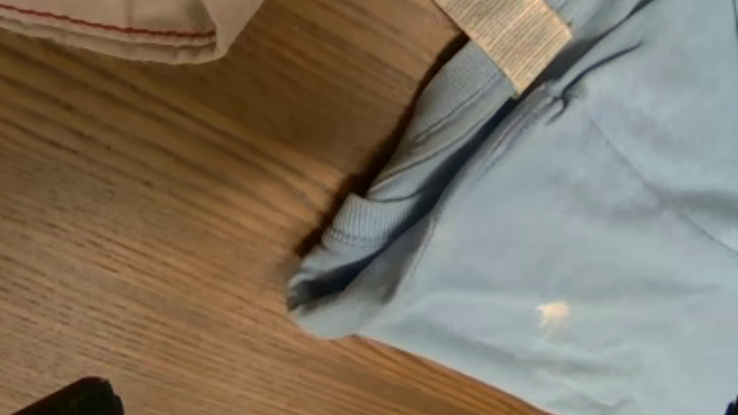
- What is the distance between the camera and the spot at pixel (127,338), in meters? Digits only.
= 0.238
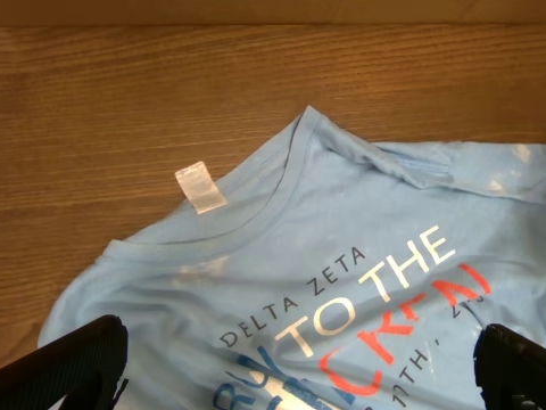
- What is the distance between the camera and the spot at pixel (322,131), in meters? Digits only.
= 0.341
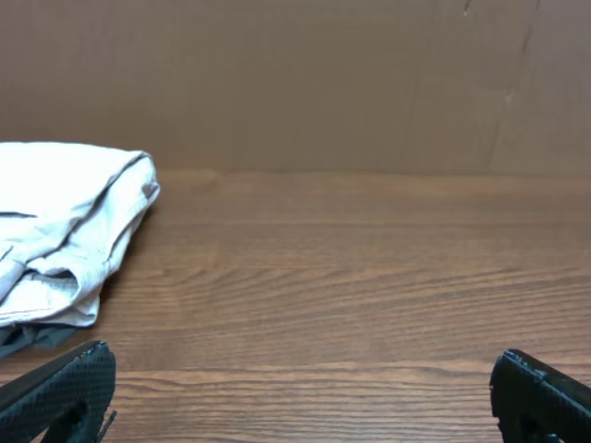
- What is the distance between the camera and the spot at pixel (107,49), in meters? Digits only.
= 0.520
